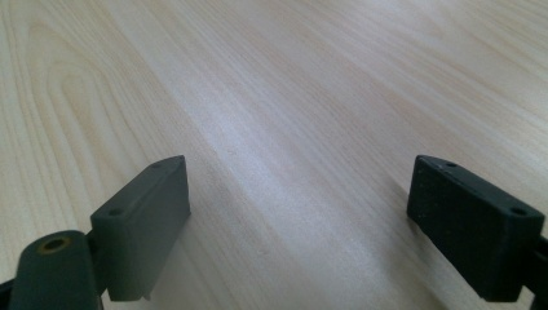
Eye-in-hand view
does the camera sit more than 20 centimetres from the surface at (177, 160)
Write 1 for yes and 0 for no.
0
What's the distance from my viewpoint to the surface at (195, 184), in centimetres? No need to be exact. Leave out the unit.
11
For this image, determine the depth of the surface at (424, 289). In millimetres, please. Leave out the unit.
90
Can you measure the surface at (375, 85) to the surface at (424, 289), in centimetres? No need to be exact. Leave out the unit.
9
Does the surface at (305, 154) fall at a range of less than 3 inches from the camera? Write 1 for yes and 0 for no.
0
